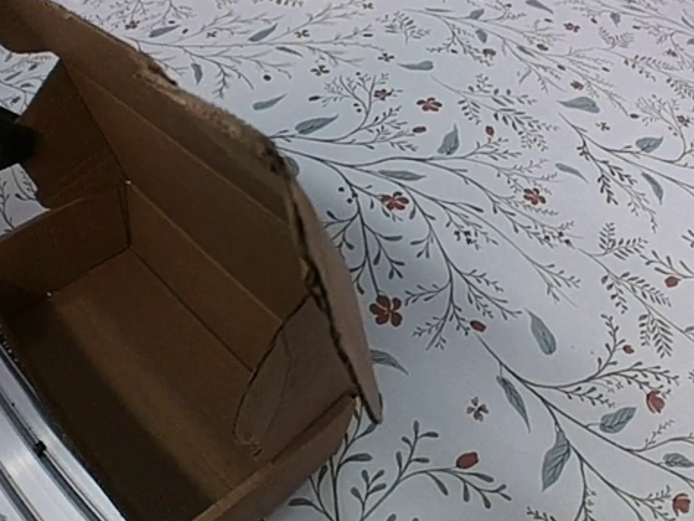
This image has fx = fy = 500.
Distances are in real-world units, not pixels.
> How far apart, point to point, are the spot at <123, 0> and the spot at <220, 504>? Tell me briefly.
Just about 0.562 meters.
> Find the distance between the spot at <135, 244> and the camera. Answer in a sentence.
The camera is 0.277 meters from the spot at <135, 244>.
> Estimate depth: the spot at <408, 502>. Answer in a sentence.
That's 0.206 meters.
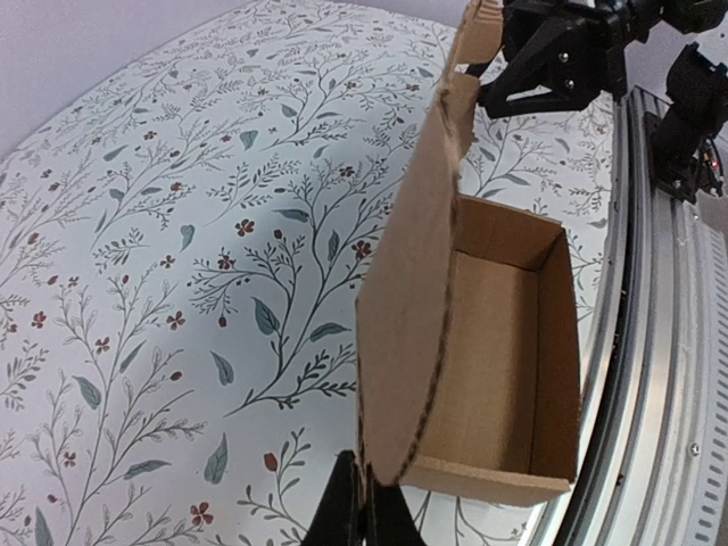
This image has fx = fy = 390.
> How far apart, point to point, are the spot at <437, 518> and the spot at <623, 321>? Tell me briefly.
Just about 0.218 meters.
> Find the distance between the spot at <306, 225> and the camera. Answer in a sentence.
The camera is 0.304 meters from the spot at <306, 225>.
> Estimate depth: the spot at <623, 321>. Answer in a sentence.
That's 0.270 meters.
